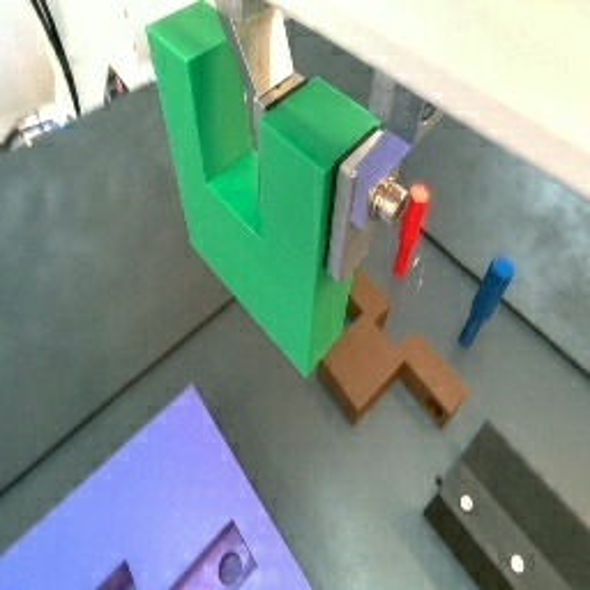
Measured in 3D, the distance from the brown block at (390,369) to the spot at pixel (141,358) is 0.27 metres.
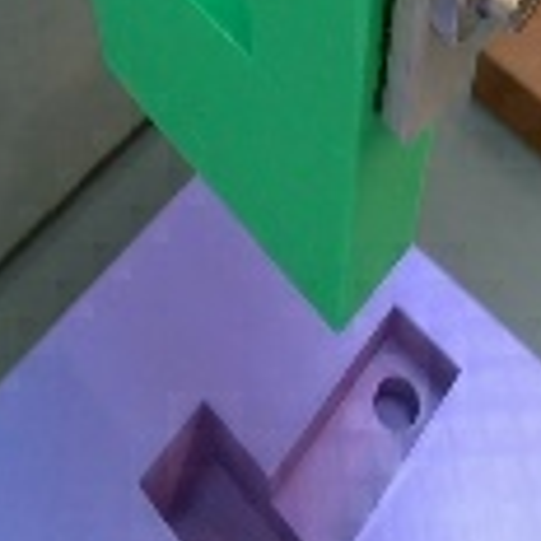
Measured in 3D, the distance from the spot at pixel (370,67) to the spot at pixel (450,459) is 0.17 metres.
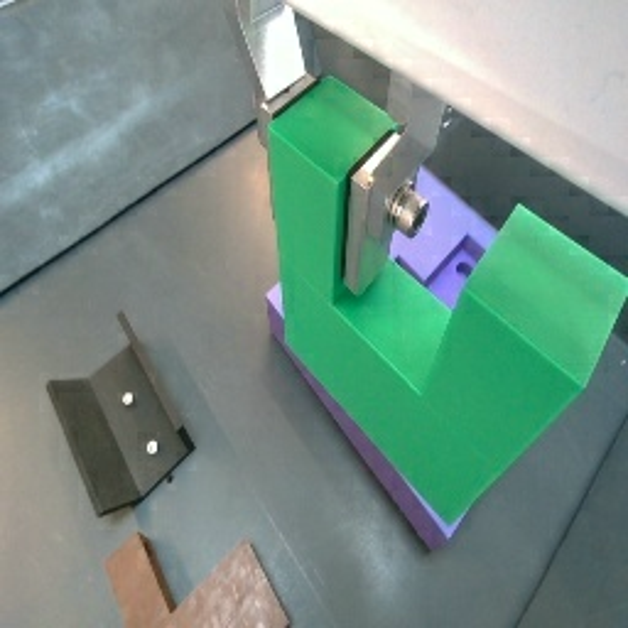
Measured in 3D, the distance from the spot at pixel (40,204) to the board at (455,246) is 0.49 metres.
